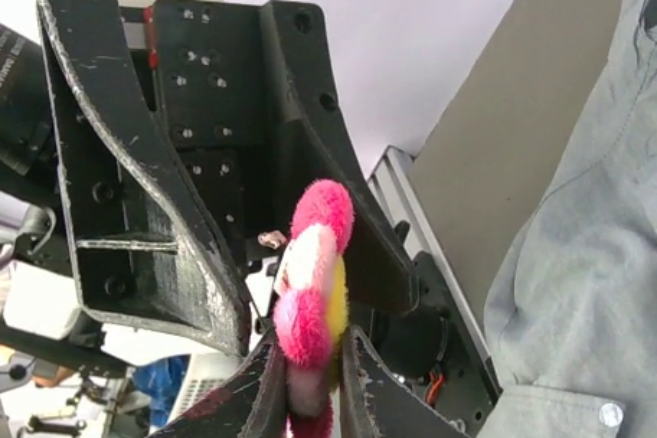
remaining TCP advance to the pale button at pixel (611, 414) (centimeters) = 4
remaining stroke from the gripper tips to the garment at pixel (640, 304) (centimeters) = 9
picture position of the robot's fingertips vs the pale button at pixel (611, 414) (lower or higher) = higher
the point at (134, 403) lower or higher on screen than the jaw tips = lower
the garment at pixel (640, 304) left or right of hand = right
